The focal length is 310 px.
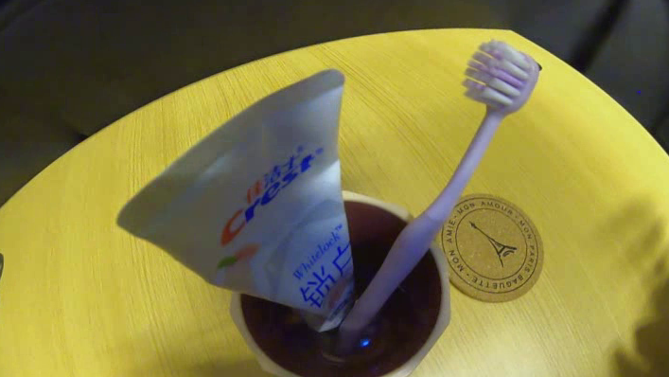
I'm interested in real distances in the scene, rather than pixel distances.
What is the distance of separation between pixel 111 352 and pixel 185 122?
0.868ft

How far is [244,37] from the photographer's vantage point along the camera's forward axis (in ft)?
0.985

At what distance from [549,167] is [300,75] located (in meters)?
0.287

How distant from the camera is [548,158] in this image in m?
0.254

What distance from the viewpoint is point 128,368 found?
151 mm

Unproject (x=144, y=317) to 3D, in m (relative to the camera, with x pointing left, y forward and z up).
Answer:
(0.147, 0.176, -0.102)

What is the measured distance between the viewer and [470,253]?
198 mm

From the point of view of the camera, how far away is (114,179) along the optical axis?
26.0cm

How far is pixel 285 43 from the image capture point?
0.338m

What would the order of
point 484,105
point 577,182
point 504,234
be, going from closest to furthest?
1. point 504,234
2. point 577,182
3. point 484,105

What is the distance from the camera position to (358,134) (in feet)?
0.879

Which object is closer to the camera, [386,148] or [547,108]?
[386,148]

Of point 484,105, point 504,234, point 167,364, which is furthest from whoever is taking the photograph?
point 484,105

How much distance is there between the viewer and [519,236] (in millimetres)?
205

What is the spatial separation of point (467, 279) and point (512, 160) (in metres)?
0.143

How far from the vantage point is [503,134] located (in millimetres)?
270

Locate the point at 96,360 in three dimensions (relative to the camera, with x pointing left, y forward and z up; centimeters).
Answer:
(20.2, 15.1, -14.5)

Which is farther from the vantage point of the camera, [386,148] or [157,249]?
[386,148]

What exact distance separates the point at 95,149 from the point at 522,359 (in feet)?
1.645

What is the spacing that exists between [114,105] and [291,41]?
0.231 m

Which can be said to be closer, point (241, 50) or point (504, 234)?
point (504, 234)

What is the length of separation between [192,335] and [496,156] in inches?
11.89

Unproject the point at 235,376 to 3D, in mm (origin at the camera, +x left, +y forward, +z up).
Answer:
(67, 153, -135)
